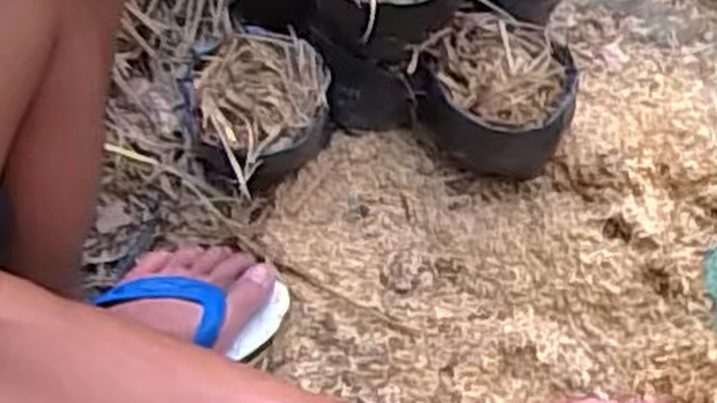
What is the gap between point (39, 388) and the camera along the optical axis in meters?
0.44

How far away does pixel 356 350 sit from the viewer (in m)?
0.78

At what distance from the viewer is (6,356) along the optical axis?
1.443 feet

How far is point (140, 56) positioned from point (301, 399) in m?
0.45

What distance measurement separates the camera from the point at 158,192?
817 millimetres

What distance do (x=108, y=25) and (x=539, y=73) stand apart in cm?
38.4

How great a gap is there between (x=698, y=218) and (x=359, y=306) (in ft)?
0.94

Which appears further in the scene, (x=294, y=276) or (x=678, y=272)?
(x=294, y=276)

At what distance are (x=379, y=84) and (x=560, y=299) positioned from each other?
23.0cm

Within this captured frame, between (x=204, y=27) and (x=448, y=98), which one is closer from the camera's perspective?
(x=448, y=98)

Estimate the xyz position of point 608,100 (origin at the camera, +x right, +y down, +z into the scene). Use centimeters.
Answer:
(23.0, -9.3, 86.2)

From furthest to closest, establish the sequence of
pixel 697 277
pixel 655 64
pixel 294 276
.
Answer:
pixel 655 64 → pixel 294 276 → pixel 697 277

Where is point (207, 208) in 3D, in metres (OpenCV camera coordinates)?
(-0.125, 0.006, 0.806)

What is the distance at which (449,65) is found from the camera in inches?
30.43

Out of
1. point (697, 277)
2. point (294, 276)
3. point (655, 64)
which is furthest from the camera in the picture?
point (655, 64)

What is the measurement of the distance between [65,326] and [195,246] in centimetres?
35.2

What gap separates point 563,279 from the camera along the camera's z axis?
30.25 inches

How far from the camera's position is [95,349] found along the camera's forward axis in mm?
453

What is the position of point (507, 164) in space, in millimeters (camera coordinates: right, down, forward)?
(127, -32, 802)

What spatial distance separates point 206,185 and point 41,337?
0.38 m

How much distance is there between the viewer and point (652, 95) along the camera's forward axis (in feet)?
2.83

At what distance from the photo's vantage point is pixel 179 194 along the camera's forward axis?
32.10 inches
